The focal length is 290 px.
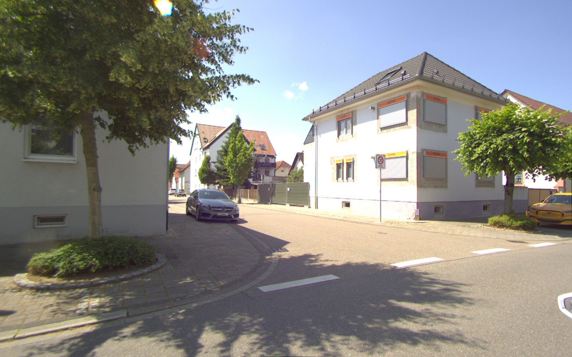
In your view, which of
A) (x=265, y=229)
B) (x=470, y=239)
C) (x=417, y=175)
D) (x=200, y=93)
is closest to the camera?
(x=200, y=93)

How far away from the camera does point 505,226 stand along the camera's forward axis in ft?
39.7

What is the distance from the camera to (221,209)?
1287cm

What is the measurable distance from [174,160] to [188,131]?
7142 centimetres

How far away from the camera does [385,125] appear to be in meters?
16.6

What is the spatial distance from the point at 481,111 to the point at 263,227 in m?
10.4

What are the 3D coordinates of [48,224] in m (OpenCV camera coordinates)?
(-6.16, 1.08, 7.52)

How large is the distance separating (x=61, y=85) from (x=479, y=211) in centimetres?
2069

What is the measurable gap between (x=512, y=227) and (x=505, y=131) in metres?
3.85

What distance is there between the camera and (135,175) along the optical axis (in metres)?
8.43

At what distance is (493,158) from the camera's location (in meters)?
12.1

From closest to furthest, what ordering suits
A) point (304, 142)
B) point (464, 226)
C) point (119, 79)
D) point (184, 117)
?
point (119, 79)
point (184, 117)
point (464, 226)
point (304, 142)

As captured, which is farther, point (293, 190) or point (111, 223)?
point (293, 190)

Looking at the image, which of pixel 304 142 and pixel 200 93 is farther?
pixel 304 142

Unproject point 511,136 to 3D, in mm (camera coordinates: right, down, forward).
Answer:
(8589, -1622, 11310)

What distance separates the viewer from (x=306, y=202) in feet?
76.7

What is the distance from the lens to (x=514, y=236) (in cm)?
1042

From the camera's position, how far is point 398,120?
15751mm

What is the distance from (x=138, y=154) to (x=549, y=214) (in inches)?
672

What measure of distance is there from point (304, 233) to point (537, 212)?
11.6 metres

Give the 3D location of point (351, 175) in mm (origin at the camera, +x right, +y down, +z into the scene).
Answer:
(4102, -348, 18886)

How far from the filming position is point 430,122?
15.6 metres

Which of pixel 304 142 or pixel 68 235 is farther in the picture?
pixel 304 142
